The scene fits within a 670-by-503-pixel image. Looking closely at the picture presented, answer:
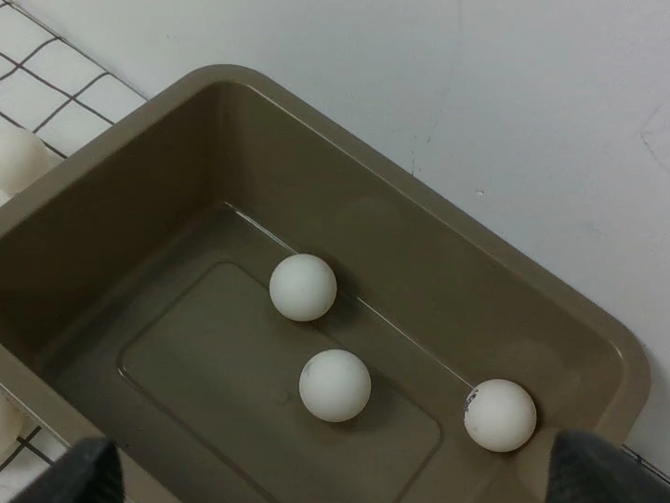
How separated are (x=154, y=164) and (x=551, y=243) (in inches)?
8.90

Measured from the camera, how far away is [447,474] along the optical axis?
0.48 m

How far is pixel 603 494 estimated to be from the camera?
3.89 inches

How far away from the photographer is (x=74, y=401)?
465mm

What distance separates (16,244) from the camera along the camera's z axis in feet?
1.39

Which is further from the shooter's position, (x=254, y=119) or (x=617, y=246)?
(x=254, y=119)

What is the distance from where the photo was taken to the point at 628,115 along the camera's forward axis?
14.66 inches

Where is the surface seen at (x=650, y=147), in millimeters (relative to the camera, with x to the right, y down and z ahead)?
(137, -45, 376)

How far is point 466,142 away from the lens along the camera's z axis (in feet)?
1.45

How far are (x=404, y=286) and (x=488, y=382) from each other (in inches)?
2.94

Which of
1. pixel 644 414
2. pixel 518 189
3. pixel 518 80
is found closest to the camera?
pixel 518 80

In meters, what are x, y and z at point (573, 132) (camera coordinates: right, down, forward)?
(0.110, -0.055, 0.395)

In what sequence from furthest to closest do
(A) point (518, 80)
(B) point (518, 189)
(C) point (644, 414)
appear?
(C) point (644, 414), (B) point (518, 189), (A) point (518, 80)

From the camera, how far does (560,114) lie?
15.51 inches

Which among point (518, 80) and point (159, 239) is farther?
point (159, 239)

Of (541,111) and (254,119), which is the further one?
(254,119)

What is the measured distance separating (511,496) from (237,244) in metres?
0.23

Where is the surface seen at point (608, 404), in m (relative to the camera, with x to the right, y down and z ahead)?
(0.135, 0.076, 0.419)

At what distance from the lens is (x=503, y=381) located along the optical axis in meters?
0.48

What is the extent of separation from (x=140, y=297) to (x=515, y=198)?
0.23 meters

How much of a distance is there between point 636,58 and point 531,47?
47 millimetres

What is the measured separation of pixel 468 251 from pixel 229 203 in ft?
0.57

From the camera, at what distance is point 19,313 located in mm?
451
